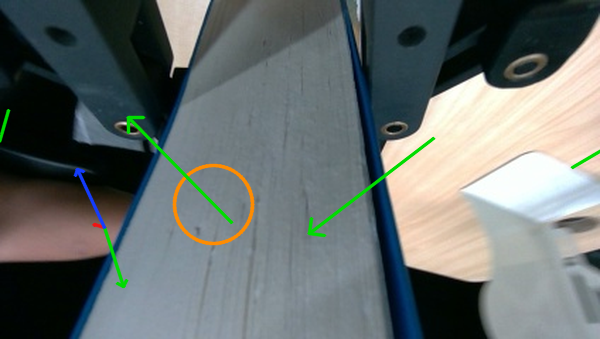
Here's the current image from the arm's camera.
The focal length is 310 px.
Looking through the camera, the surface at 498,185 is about 33 cm away.
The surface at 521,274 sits 32 cm from the camera.
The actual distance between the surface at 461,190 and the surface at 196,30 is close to 32 cm.
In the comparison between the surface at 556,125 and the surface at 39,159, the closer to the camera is the surface at 556,125.
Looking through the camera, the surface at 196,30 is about 23 cm away.
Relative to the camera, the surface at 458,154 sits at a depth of 30 cm.
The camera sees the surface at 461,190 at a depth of 35 cm.
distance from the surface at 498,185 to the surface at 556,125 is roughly 9 cm
